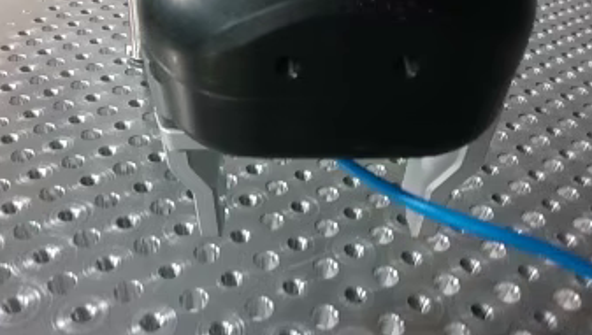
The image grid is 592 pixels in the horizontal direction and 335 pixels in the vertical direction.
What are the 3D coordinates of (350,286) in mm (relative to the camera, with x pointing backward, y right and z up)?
(-172, 18, -39)

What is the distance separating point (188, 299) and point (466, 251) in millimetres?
99

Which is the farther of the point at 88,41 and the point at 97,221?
the point at 88,41

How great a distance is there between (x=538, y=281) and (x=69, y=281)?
0.15m

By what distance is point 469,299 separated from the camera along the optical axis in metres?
0.17

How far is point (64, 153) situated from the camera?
21.2cm

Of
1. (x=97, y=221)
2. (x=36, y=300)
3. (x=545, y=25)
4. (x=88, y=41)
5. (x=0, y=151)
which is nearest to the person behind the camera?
(x=36, y=300)

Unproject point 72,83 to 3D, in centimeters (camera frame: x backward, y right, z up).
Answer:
(-25.8, -10.8, 4.1)

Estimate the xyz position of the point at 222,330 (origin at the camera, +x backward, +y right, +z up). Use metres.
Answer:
(-0.152, -0.021, -0.048)

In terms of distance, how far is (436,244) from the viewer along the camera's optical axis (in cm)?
19.4

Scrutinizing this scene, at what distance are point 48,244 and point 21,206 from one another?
0.02 m

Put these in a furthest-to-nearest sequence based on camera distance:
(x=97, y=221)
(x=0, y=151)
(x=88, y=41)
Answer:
(x=88, y=41) > (x=0, y=151) > (x=97, y=221)

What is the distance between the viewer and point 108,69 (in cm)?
27.2

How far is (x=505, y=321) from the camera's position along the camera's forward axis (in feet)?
0.55

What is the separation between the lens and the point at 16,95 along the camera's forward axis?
0.24 metres

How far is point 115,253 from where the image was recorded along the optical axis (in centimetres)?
17.2

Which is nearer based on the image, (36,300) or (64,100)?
(36,300)

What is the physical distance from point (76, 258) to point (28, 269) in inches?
0.55

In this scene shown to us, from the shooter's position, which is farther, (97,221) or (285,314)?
(97,221)

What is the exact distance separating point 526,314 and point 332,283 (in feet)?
0.20

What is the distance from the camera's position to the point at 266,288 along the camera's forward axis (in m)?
0.17

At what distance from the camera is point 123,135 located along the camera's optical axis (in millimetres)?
226

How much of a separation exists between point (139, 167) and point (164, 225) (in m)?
0.04
